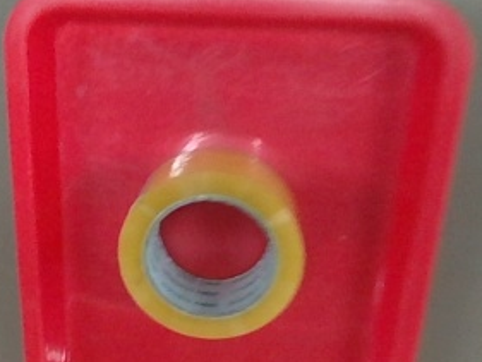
Of the plain red tray at 347,83 and the tape at 194,306, the smaller one in real life is the tape.
In the photo, the tape at 194,306 appears, relative to the plain red tray at 347,83, more to the left.
In image terms, the vertical direction the tape at 194,306 must move to reach the plain red tray at 347,83 is up.
